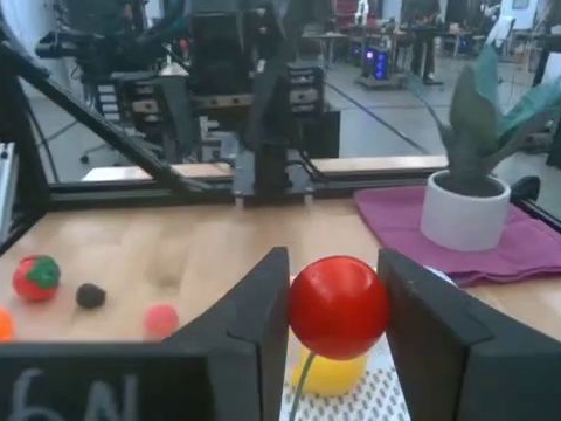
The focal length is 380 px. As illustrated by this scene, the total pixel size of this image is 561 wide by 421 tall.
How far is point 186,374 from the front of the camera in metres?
0.038

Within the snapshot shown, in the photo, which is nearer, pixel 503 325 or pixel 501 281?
pixel 503 325

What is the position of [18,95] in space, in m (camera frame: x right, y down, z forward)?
(-0.356, -0.156, 0.519)

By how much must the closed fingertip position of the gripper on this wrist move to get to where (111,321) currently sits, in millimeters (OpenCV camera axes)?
(-178, 90, 265)

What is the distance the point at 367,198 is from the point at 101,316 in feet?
1.317

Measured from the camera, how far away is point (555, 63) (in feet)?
11.770

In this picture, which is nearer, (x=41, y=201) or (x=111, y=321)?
(x=111, y=321)

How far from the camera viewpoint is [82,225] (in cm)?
55.2

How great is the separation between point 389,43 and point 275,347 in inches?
204.85

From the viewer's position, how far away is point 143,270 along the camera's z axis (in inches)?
17.68

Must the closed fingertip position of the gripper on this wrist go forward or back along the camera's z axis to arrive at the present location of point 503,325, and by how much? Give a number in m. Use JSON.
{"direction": "back", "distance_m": 0.048}

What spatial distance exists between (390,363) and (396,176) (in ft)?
1.345

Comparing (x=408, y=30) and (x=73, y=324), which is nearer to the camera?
(x=73, y=324)

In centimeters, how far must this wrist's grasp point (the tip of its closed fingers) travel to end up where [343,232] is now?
42.3

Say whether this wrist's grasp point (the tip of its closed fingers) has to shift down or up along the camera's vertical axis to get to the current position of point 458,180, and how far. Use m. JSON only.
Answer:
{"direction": "up", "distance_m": 0.055}

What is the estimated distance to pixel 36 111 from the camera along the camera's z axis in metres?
0.587

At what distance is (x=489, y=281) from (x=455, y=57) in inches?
198.29

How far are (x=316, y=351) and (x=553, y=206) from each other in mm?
2964

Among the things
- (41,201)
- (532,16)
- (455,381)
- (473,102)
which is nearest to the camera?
(455,381)

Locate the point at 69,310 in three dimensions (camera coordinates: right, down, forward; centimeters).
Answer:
(-21.4, 10.1, 38.9)

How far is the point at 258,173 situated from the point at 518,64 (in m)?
5.037

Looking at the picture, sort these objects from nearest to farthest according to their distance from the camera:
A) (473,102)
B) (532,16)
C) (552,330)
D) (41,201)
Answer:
(552,330), (473,102), (41,201), (532,16)

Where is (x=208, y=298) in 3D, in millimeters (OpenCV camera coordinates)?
(-75, 93, 402)

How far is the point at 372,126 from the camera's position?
3.812m

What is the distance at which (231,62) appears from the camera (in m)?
0.347

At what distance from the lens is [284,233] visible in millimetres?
524

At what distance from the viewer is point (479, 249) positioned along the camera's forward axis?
1.509 feet
